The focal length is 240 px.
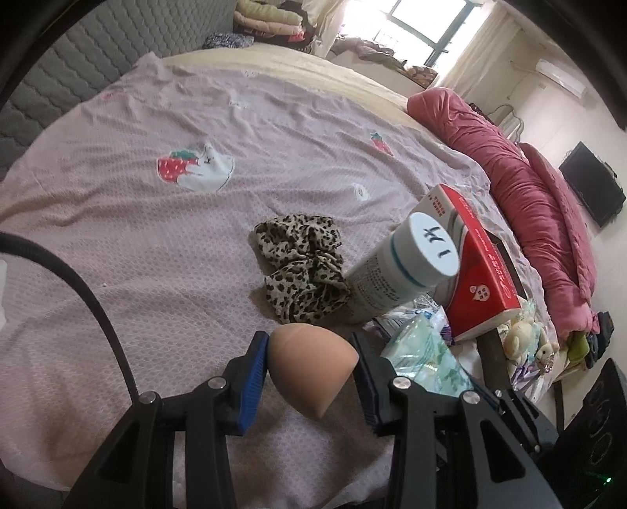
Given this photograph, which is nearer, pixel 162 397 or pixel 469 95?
pixel 162 397

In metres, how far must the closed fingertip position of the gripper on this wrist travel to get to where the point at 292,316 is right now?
0.049

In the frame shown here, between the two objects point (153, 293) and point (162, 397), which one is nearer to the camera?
point (162, 397)

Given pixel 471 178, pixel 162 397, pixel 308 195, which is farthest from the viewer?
pixel 471 178

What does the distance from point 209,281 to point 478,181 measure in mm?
865

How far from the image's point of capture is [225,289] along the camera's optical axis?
0.561ft

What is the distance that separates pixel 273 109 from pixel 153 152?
25.9 centimetres

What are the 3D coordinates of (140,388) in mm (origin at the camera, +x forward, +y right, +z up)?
(111, -107, -73)

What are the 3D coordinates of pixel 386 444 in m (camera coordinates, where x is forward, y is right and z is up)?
(0.151, 0.061, -0.139)

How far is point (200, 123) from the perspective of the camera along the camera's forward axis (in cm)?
27.0

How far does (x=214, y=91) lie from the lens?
33.2cm

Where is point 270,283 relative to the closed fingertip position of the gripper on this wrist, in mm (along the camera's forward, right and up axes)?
(41, -28, 27)

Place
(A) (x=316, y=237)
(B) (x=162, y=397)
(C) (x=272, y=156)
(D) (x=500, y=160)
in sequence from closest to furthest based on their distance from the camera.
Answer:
(B) (x=162, y=397) < (A) (x=316, y=237) < (C) (x=272, y=156) < (D) (x=500, y=160)

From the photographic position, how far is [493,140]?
2.407ft

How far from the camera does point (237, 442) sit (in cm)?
12.0

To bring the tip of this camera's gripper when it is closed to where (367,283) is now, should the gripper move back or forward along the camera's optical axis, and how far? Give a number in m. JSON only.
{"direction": "forward", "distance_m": 0.038}

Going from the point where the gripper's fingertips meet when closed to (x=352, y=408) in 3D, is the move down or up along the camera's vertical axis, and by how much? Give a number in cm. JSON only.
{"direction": "down", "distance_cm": 6.6}

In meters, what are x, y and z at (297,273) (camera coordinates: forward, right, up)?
(0.179, -0.010, 0.000)

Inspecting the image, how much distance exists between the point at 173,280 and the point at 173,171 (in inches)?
5.16

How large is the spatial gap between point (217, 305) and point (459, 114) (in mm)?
1261

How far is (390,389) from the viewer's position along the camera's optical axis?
0.073 m

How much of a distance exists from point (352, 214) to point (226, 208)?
0.493ft

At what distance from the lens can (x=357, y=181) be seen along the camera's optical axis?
1.082 feet

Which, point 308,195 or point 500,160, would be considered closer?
point 308,195

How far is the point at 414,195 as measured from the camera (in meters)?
0.381

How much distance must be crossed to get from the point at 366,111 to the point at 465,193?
0.346 m

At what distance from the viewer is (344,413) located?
15.4 cm
